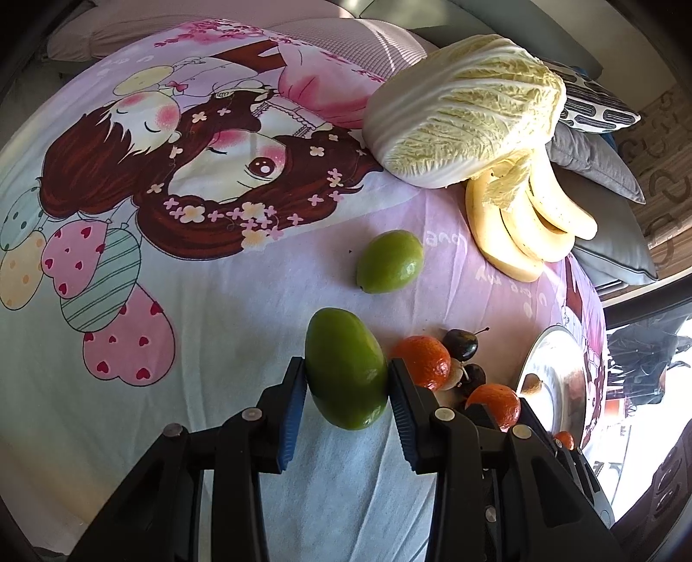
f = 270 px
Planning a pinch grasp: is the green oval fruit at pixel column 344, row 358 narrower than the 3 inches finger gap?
Yes

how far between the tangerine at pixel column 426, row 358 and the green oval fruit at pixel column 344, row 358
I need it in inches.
2.8

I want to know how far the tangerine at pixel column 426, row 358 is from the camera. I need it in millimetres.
154

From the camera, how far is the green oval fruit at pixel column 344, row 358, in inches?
4.2

